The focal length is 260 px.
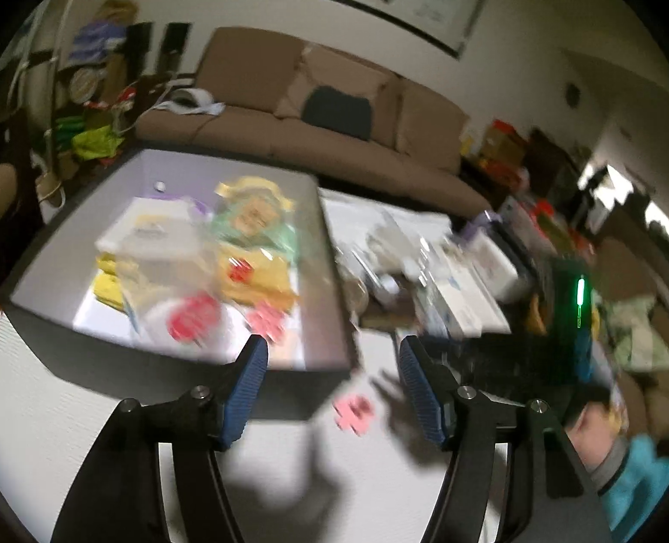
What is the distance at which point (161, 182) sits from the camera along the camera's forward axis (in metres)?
0.341

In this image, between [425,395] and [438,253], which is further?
[438,253]

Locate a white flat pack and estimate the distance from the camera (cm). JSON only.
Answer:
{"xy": [149, 233], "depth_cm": 17.3}

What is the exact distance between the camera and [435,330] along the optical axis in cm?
35.7

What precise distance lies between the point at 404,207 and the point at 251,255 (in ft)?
3.357

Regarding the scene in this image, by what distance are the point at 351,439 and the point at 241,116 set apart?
1.231 meters

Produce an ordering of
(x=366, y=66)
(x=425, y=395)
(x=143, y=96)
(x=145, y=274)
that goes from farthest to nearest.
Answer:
1. (x=366, y=66)
2. (x=143, y=96)
3. (x=145, y=274)
4. (x=425, y=395)

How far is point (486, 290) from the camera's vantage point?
50.8cm

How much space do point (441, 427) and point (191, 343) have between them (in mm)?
184

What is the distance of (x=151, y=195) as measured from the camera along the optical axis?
1.128ft

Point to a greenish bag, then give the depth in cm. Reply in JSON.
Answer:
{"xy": [257, 222], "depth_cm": 32.2}

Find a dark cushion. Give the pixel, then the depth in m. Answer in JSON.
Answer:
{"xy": [336, 110], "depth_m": 1.185}

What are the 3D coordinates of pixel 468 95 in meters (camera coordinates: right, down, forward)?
(1.046, -1.366, 1.525)

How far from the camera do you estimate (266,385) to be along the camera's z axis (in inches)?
5.83

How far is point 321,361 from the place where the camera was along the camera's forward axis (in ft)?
0.724

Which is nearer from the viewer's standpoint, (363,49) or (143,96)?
(143,96)

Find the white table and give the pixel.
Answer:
[77,424]

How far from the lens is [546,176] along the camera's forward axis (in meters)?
1.736

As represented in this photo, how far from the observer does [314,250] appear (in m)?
0.288

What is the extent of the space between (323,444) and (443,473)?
0.143 m

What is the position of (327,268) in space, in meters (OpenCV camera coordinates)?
(-0.006, -0.003, 0.241)
